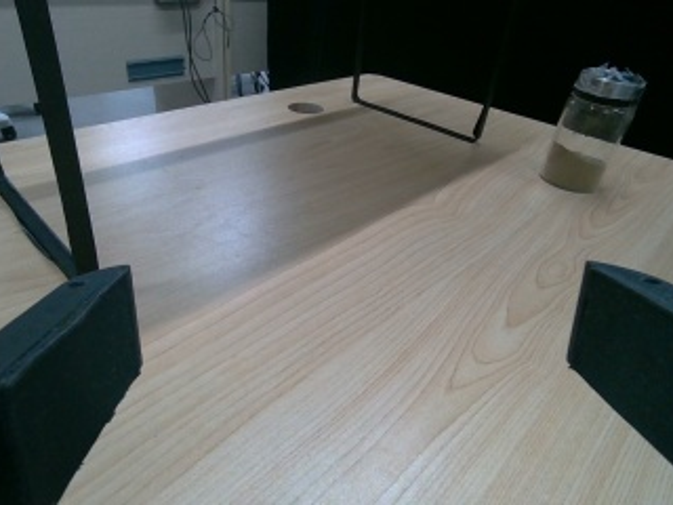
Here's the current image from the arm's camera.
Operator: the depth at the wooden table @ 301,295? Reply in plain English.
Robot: It's 32.1 centimeters away.
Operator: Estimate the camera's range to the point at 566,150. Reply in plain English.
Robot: Close to 49.4 centimeters.
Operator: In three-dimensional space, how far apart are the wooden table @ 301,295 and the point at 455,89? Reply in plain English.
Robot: About 89.6 centimeters, straight-line.
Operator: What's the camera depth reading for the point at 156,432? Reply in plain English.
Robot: Estimated at 22.1 centimeters.
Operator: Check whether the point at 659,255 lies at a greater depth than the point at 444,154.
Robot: no
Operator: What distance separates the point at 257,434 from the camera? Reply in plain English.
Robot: It's 22.8 centimeters away.
